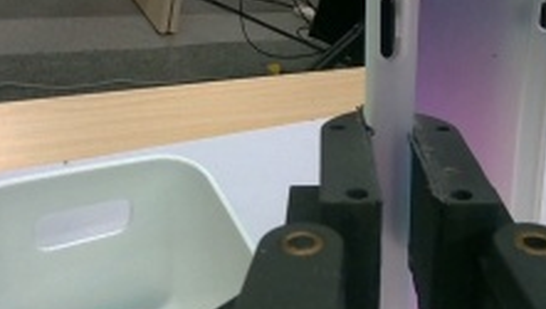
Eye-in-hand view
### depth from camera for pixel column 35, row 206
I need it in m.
0.234 m.

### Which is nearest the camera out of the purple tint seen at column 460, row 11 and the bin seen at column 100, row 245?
The purple tint.

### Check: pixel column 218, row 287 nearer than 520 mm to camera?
Yes.

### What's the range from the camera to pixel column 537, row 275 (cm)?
6.2 cm.

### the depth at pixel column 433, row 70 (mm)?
154 mm.

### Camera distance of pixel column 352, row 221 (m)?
0.080 m.

